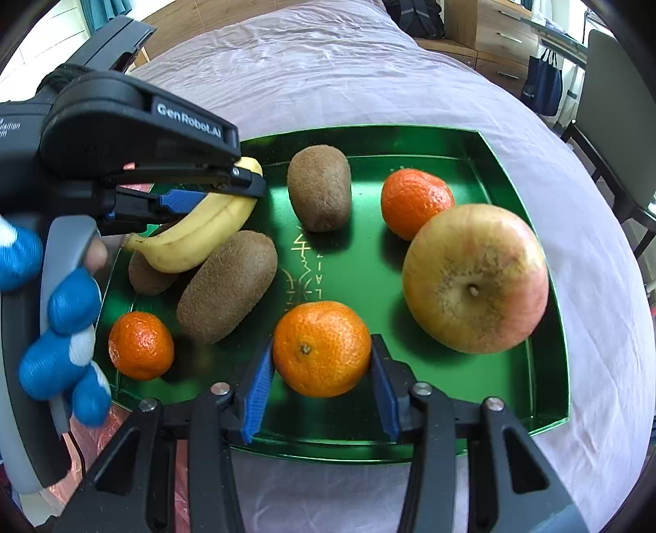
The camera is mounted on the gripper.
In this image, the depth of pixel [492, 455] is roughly 4.0 centimetres.
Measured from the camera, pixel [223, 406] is 6.5 centimetres away.
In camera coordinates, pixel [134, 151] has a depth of 6.4 centimetres.
